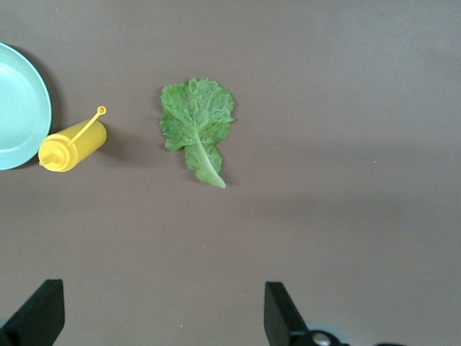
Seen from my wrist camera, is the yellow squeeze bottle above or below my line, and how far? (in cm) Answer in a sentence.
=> It's 5.2 centimetres up.
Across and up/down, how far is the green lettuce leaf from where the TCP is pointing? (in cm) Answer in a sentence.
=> Jog 2.5 centimetres right and 8.6 centimetres up.
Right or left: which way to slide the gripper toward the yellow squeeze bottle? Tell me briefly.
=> Left, that's it.
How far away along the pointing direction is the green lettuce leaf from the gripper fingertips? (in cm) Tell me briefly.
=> Estimated 36.5 centimetres.
